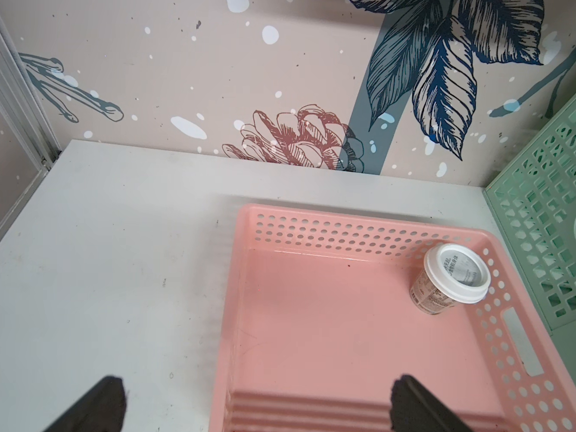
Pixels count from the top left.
### For a grab at the centre of this view, which way would the grab be too far relative to the Chobani cup, right or left?
left

### If the Chobani cup were moved to the opposite side of the gripper, would it then be to the left of the gripper from the camera's view?
yes

